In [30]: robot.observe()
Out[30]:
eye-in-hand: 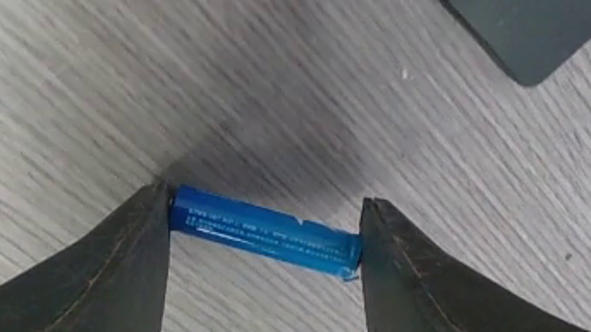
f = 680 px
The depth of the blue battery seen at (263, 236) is 14.2 centimetres.
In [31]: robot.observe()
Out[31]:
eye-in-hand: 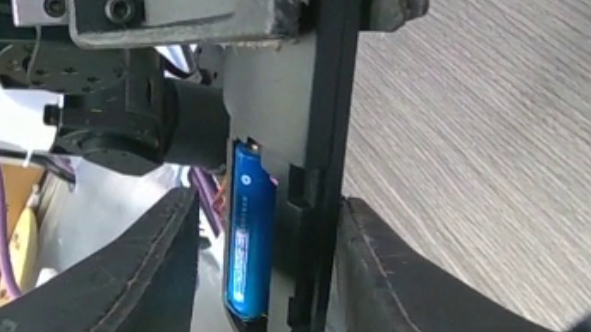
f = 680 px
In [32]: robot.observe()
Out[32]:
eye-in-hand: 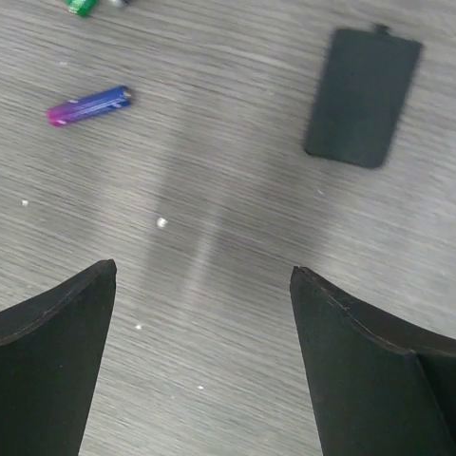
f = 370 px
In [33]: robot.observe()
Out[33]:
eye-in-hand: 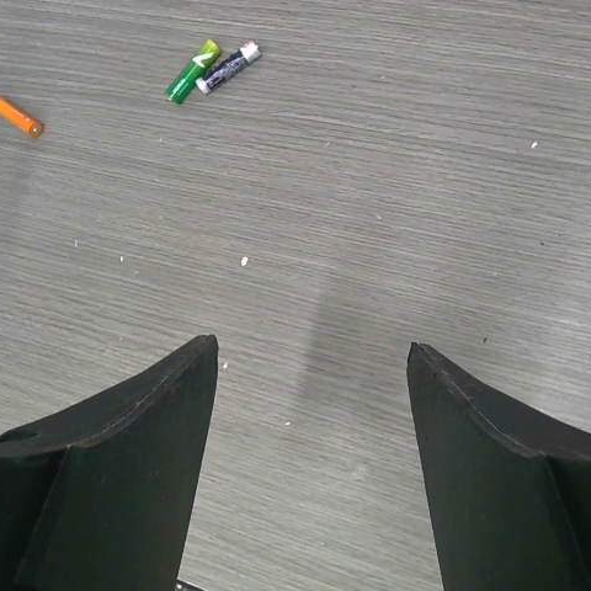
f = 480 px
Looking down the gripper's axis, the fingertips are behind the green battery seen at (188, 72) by 20.6 centimetres.
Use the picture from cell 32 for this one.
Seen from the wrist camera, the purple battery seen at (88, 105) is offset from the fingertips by 5.6 centimetres left.
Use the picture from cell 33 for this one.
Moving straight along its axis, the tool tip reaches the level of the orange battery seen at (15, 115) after 20.7 centimetres.
